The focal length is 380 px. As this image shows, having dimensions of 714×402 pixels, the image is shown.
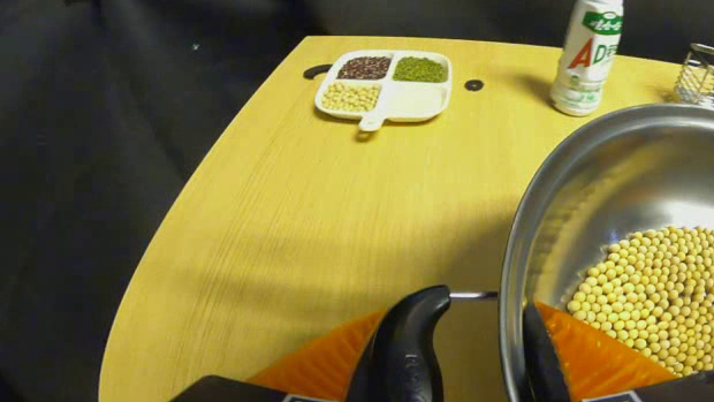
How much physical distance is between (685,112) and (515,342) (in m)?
0.206

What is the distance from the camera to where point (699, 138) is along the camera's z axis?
163 millimetres

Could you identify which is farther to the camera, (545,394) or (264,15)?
(264,15)

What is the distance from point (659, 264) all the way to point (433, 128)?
0.278m

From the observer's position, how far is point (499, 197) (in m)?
0.312

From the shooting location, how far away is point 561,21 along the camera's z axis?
530mm

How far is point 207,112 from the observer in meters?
0.736

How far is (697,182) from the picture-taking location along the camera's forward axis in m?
0.180

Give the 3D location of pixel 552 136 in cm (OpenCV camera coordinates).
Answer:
(21.4, -7.8, 35.9)

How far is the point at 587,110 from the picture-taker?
364 millimetres

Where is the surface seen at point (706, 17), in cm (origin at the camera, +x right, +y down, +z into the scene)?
(70.8, -41.8, 40.9)

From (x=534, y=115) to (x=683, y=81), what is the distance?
259 millimetres

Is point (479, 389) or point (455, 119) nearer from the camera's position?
point (479, 389)

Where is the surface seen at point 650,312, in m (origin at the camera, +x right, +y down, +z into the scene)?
(0.162, 0.086, 0.158)

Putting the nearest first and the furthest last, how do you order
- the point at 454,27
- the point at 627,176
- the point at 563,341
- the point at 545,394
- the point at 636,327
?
the point at 545,394, the point at 563,341, the point at 636,327, the point at 627,176, the point at 454,27

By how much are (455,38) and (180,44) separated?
0.552 m

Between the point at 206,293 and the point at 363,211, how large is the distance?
0.519 feet

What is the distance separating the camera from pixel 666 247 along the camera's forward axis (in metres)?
0.183

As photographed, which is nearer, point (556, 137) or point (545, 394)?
point (545, 394)

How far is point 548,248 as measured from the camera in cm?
17.1

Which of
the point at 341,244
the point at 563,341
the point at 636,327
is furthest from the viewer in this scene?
the point at 341,244

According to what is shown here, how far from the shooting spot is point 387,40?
0.560m

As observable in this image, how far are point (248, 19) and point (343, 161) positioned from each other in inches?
17.52
